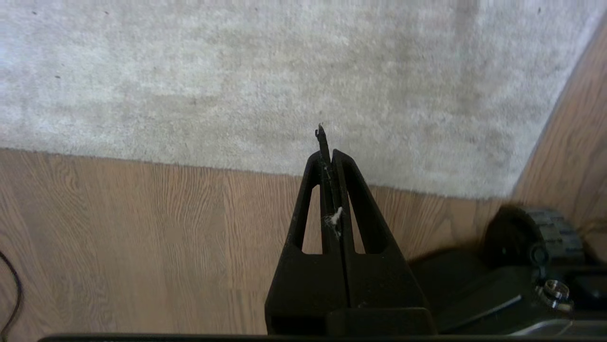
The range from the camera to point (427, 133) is forty-six centimetres.
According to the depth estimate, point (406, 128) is forty-six centimetres from the camera.
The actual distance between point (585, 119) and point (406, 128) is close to twenty-seven centimetres.
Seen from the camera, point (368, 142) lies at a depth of forty-eight centimetres.
